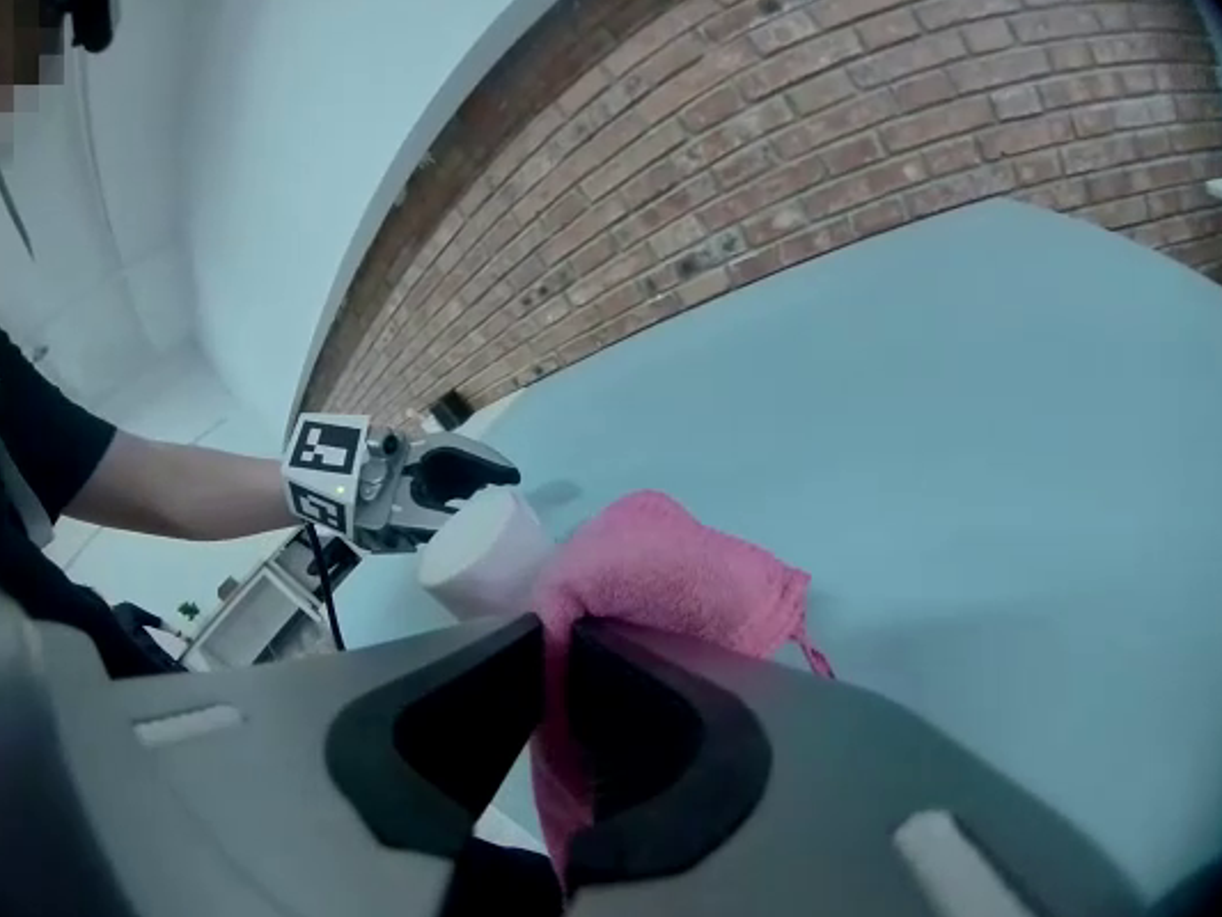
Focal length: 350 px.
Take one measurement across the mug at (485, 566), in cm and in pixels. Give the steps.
Physical span ~ 8.1 cm
Endpoints: (445, 607), (536, 516)
Apparent span = sqrt((536 - 445)**2 + (607 - 516)**2) = 129 px
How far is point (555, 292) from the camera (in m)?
0.777
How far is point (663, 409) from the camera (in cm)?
39.2
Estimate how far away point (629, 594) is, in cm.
9.6
